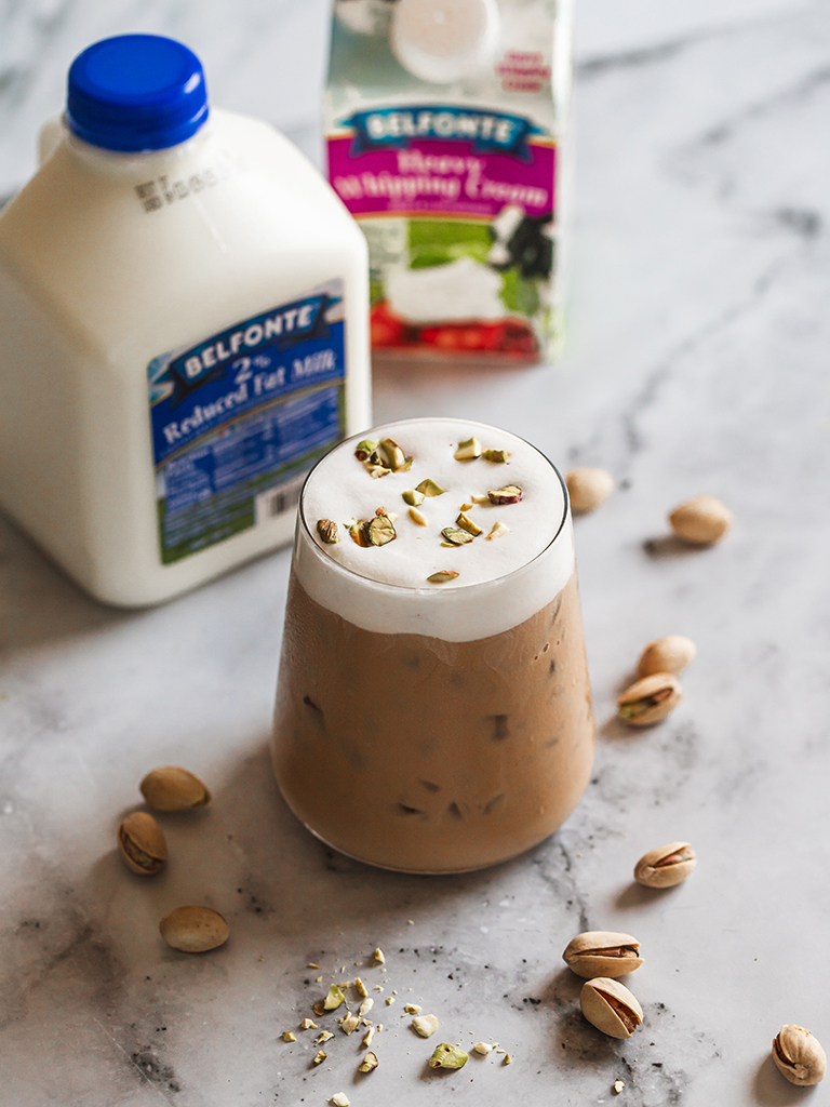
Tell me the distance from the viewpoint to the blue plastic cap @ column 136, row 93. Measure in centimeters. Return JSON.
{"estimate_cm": 56.6}
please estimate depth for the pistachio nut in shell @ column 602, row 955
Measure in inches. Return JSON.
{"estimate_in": 21.0}
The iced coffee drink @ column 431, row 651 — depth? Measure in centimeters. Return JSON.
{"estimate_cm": 51.1}
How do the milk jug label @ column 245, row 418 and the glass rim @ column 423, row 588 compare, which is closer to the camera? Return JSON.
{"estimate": "glass rim"}
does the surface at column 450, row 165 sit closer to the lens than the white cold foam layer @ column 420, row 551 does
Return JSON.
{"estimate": false}
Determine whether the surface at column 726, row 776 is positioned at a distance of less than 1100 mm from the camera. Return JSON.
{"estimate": true}
